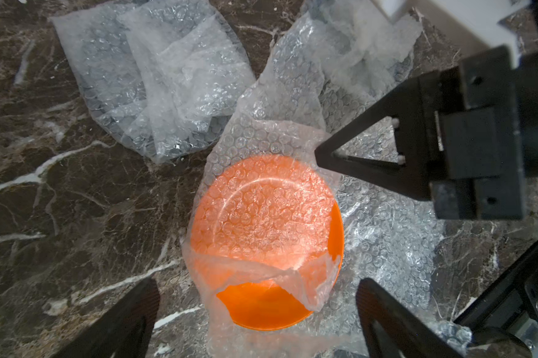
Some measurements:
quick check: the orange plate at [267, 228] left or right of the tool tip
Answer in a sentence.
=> For alignment with the orange plate at [267, 228], the direction of travel is right.
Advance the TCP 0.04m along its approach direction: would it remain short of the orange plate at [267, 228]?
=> yes
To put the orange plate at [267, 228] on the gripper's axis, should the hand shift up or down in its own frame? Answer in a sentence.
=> To aim directly at the orange plate at [267, 228], the end effector must shift, in its own frame, down.
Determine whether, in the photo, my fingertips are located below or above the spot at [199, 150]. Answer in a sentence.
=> In the photo, the fingertips are below the spot at [199, 150].
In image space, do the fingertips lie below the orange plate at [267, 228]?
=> Yes.
